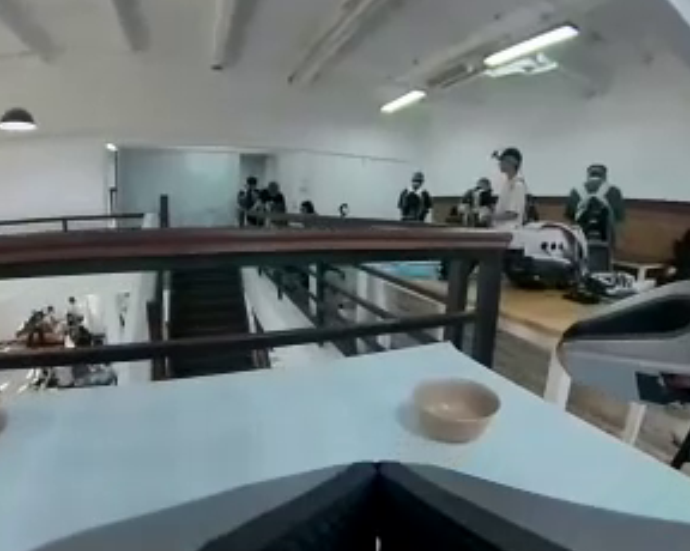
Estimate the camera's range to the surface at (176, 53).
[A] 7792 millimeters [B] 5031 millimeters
[B] 5031 millimeters

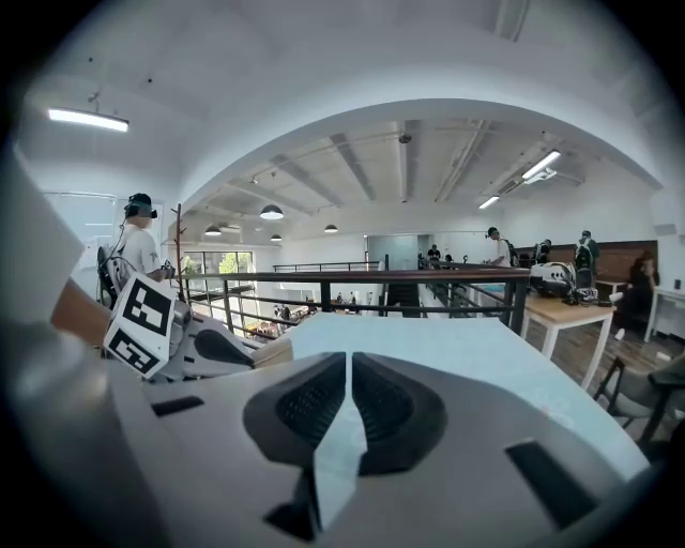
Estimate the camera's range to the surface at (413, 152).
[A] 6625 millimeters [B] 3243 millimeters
[B] 3243 millimeters

